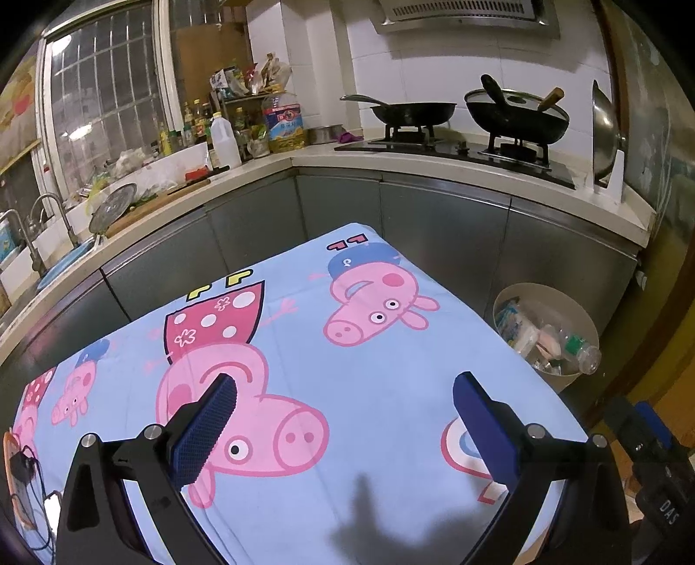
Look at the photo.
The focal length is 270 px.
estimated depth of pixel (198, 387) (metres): 0.307
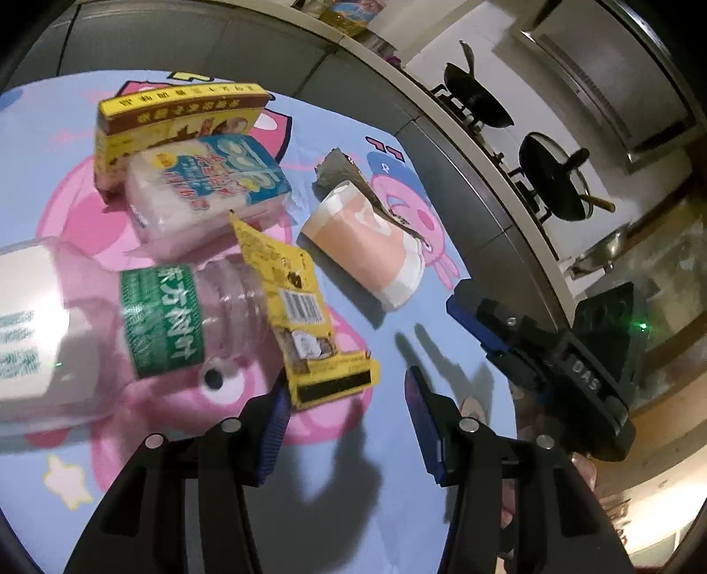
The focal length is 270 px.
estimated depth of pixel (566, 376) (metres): 0.101
